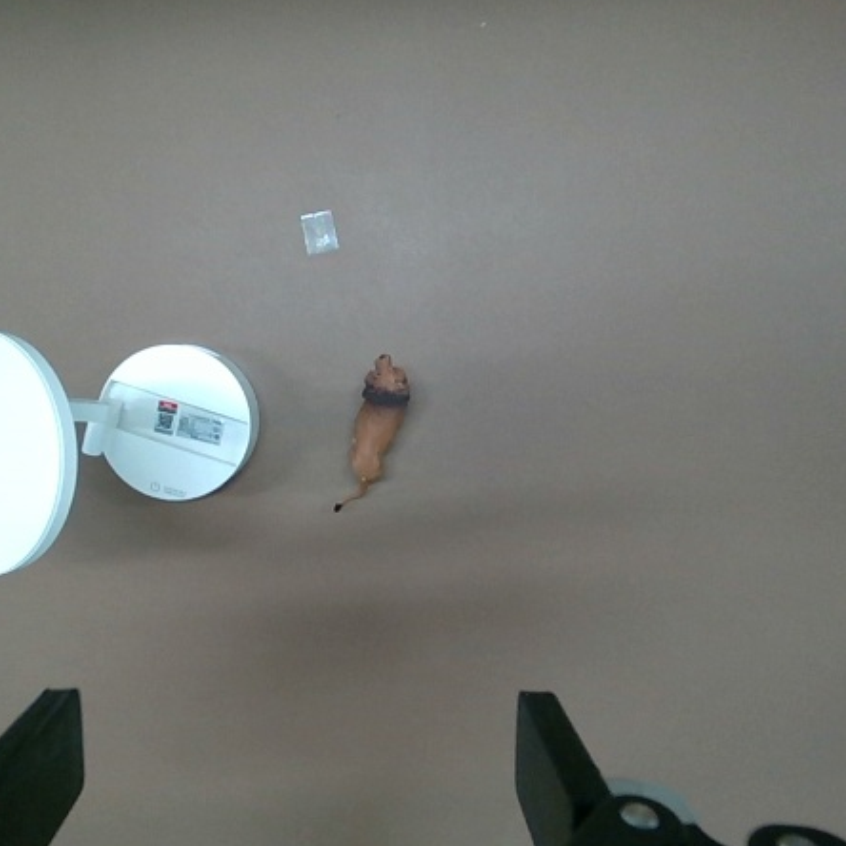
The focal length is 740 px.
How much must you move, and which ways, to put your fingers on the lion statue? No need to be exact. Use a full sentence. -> From the current fingertip position, the lion statue is reached by moving 3 cm to the right, 3 cm up and 36 cm forward.
